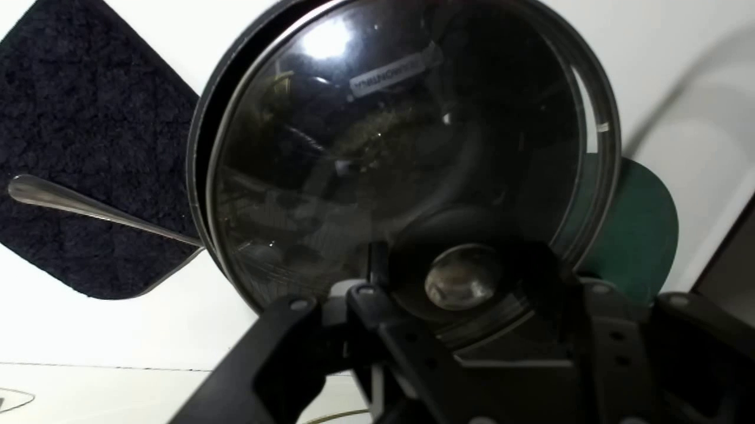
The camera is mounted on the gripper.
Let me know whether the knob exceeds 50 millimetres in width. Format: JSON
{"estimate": false}
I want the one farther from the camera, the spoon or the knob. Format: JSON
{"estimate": "spoon"}
